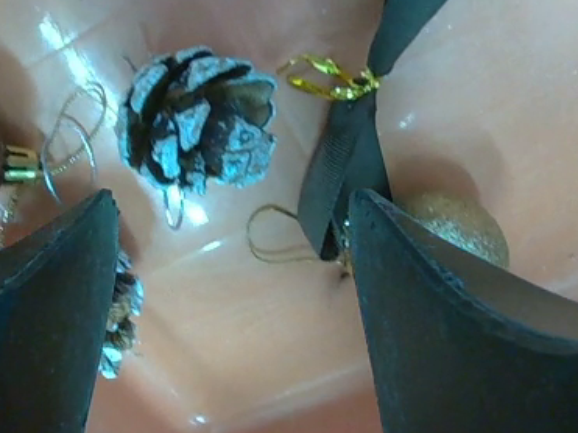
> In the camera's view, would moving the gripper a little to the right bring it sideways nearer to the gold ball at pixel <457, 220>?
Yes.
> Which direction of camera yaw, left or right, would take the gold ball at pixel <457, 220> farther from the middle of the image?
Left.
